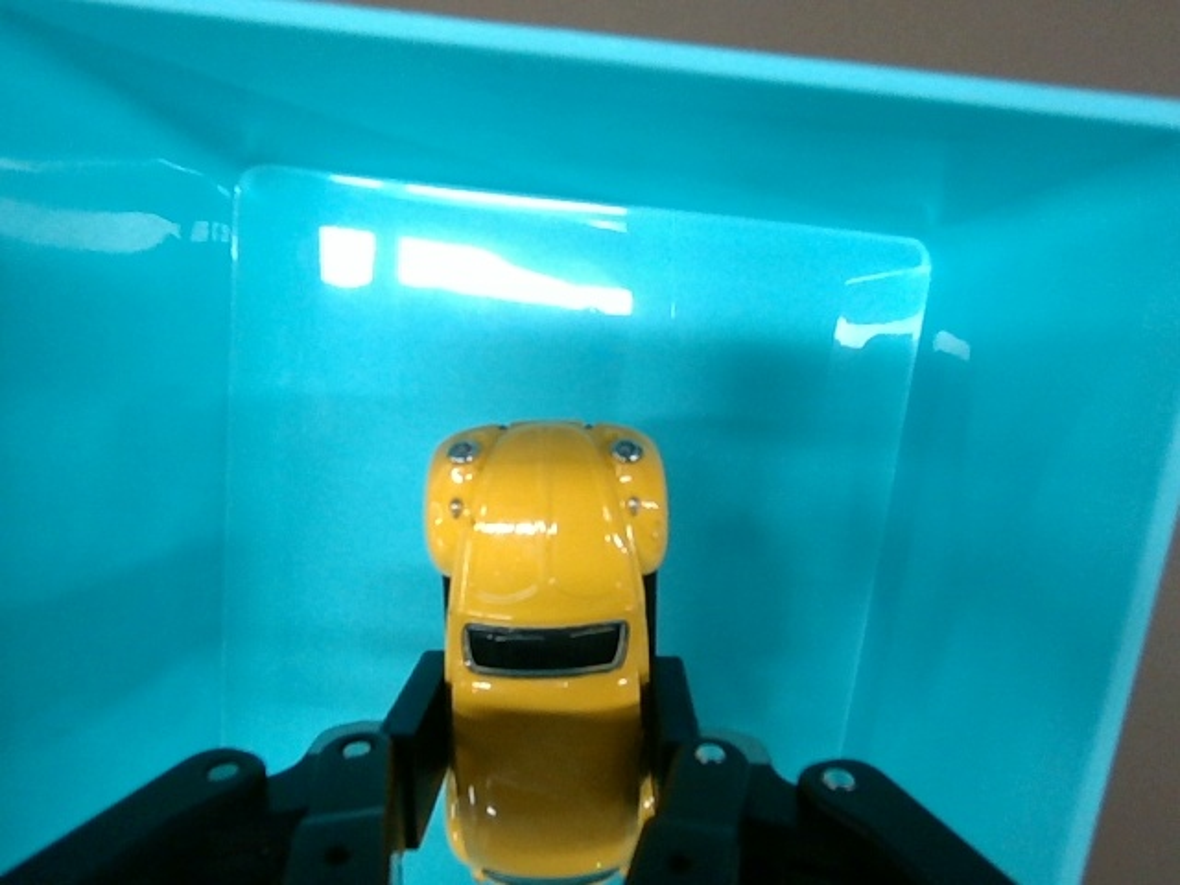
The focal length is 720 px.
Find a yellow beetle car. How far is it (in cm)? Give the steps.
Pixel: (546, 511)
Edges: (445, 653), (651, 653)
Size in pixels = 651 − 445 = 206 px
Actual size ≈ 3.9 cm
Depth = focal length × actual size / size in pixels = 720 × 3.9 / 206 = 13.6 cm
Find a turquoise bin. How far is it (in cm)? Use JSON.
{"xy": [314, 240], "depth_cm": 21.9}
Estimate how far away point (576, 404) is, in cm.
23.0
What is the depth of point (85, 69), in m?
0.149
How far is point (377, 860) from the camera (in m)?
0.086
